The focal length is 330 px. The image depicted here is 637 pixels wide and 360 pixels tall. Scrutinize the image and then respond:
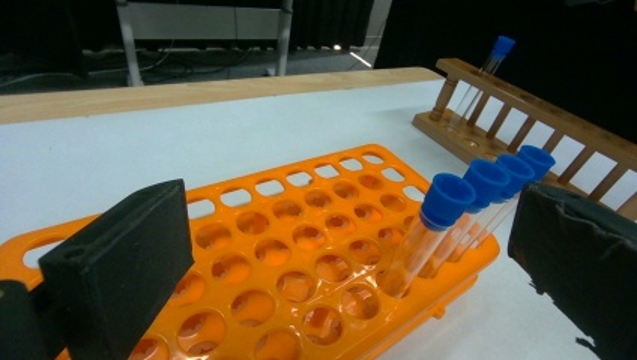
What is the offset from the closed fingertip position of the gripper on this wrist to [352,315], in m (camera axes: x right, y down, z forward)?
(0.006, 0.055, 0.036)

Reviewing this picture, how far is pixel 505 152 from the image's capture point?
0.374 metres

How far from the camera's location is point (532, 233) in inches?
3.07

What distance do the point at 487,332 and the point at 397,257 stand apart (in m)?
0.109

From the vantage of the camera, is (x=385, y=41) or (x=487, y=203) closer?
(x=487, y=203)

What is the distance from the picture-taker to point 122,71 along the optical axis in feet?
5.552

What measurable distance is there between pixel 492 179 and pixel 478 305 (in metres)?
0.131

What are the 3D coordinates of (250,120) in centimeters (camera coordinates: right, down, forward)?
(-7.4, -6.5, 35.5)

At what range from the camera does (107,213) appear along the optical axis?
0.067 metres

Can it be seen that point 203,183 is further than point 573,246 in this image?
Yes

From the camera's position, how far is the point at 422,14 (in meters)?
1.295

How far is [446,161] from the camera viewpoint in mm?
364

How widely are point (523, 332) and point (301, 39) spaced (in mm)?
2403

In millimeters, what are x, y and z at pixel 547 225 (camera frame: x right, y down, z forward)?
(52, 10, 73)

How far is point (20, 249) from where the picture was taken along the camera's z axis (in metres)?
0.145

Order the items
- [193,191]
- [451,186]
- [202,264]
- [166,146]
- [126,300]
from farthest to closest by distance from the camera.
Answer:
[166,146] → [193,191] → [202,264] → [451,186] → [126,300]

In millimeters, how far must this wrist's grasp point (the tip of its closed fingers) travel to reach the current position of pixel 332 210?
86

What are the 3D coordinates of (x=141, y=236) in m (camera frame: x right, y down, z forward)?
(-0.036, 0.011, 0.066)

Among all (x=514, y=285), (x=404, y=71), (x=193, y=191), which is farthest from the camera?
(x=404, y=71)

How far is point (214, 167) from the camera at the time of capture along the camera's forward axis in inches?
11.24

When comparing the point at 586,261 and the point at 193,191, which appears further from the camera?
the point at 193,191

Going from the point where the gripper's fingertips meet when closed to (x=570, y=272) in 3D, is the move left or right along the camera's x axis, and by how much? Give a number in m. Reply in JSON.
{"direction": "right", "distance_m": 0.044}

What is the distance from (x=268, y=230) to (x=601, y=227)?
5.62 inches

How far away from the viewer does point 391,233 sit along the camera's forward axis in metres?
0.198

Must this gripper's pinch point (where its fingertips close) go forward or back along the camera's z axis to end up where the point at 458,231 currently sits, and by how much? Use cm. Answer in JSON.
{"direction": "forward", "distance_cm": 3.5}

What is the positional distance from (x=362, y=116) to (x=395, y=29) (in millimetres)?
1200

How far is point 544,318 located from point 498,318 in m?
0.036
